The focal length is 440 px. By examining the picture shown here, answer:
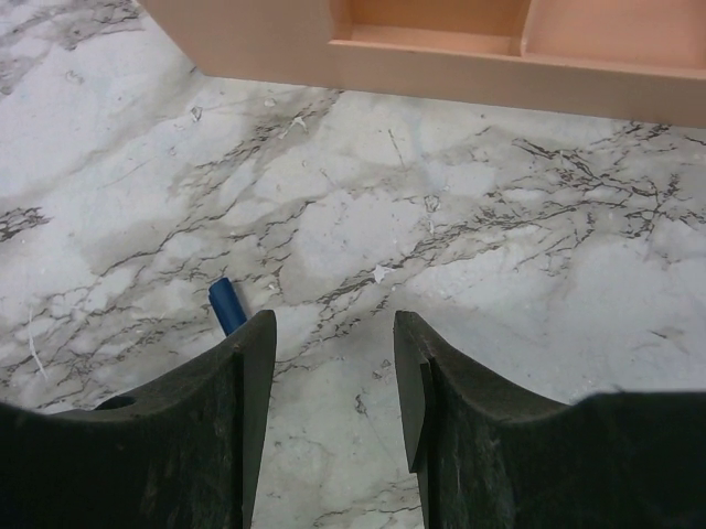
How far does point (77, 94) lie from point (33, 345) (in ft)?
0.471

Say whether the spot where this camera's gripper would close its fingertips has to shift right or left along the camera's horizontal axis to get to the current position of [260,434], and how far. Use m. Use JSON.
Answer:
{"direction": "left", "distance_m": 0.020}

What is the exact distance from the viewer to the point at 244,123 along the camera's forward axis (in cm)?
23.2

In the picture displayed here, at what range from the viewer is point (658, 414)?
34 millimetres

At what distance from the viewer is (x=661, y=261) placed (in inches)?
7.98

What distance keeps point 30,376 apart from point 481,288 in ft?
0.804

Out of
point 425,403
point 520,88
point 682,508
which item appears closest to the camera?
point 682,508

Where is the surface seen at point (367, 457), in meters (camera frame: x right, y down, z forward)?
(0.006, 0.093, 0.211)

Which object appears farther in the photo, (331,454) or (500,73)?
(331,454)

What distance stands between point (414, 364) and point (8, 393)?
0.246m

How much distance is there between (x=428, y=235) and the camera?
0.709 ft

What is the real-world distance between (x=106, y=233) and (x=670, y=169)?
11.43 inches

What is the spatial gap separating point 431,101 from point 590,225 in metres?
0.099

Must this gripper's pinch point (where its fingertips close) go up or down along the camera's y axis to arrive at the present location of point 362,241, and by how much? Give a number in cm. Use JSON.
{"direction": "up", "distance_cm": 3.1}

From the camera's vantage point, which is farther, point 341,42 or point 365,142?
point 365,142

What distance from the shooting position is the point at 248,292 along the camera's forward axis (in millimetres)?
224

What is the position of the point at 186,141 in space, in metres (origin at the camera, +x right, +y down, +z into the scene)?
(-0.091, -0.068, 0.235)

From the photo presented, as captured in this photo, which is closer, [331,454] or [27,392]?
[331,454]

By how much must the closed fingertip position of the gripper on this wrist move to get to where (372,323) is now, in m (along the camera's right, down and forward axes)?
(0.015, 0.010, 0.067)

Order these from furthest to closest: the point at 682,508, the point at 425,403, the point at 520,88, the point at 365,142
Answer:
the point at 365,142, the point at 520,88, the point at 425,403, the point at 682,508

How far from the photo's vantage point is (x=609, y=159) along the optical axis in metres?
0.209

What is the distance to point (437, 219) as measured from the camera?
0.710 ft

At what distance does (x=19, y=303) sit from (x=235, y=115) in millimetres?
160

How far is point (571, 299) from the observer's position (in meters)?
0.206

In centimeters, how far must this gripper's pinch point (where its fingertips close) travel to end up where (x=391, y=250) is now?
7.7

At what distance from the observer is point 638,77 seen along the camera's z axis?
17.4cm

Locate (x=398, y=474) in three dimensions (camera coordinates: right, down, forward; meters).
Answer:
(0.021, 0.100, 0.208)
